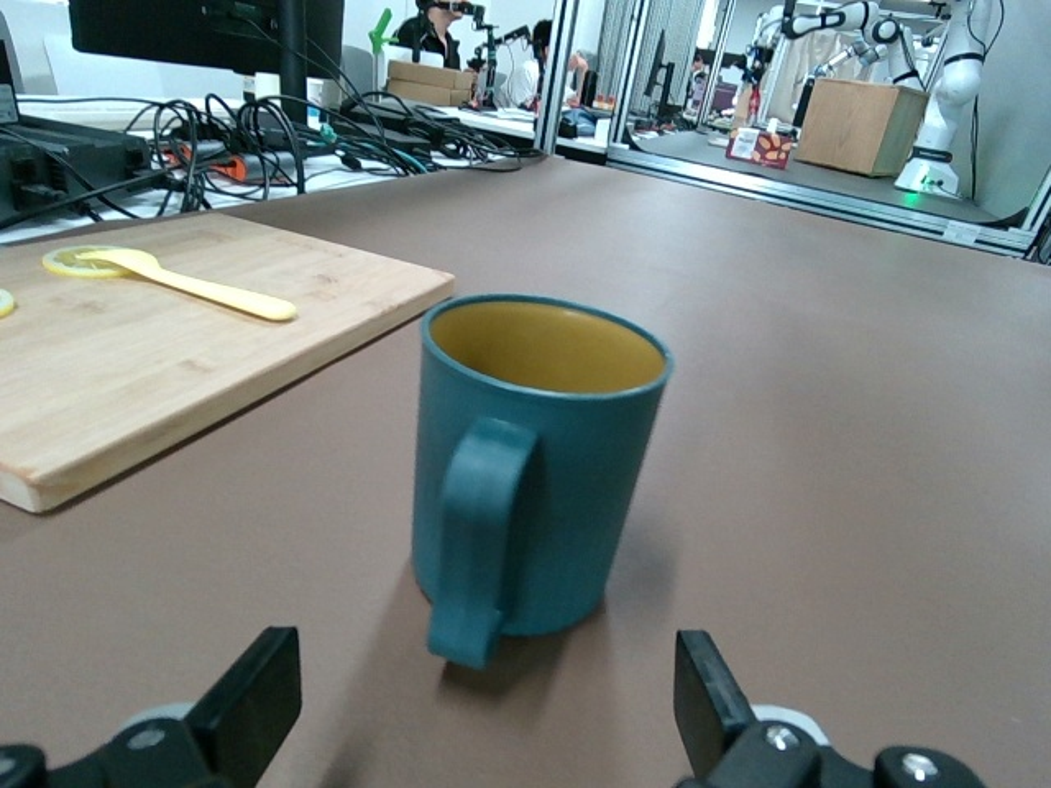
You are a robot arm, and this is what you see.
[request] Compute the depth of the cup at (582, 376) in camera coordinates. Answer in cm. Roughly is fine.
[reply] 24 centimetres
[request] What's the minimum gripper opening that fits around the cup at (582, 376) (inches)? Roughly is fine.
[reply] 3 inches
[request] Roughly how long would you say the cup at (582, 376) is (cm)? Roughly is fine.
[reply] 12 centimetres
